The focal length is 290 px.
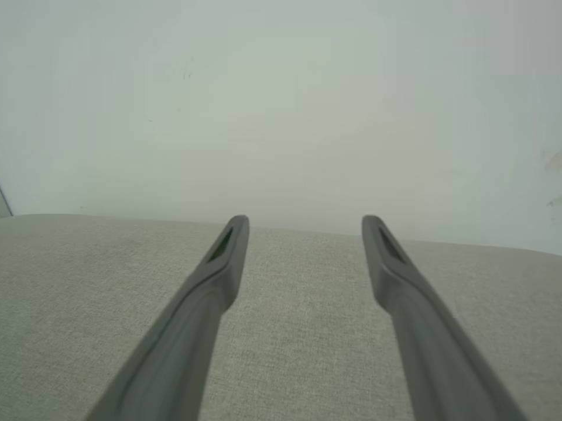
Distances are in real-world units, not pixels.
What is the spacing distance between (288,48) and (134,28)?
31.4 centimetres

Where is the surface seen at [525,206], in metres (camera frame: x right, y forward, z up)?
(0.491, 0.529, 0.008)

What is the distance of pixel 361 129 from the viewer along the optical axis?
0.545 meters

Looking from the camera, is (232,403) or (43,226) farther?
(43,226)

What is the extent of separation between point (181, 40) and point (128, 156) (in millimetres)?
294

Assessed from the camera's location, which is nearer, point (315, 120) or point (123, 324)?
point (123, 324)

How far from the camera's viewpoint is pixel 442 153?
1.735ft

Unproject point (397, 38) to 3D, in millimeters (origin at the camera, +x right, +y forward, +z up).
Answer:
(202, 472, 299)

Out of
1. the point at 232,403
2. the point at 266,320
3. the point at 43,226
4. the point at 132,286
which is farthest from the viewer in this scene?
the point at 43,226

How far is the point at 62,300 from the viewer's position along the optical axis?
331 millimetres

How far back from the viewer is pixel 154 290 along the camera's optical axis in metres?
0.338

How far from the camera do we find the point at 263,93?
561 mm

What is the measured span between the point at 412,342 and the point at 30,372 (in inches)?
12.86

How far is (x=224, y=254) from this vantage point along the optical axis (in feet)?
0.297

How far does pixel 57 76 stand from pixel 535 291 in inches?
37.64

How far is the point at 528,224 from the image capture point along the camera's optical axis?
0.540 metres

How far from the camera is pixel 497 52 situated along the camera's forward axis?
1.461 feet

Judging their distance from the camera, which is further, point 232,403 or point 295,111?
point 295,111

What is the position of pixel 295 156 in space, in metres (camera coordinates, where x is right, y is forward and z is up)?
(0.031, 0.598, 0.112)

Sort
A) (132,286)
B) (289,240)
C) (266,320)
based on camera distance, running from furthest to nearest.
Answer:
(289,240) > (132,286) > (266,320)

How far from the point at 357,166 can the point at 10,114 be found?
0.851 meters

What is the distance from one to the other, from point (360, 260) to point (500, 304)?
166 millimetres

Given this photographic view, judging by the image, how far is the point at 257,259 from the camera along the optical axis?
39.0 cm
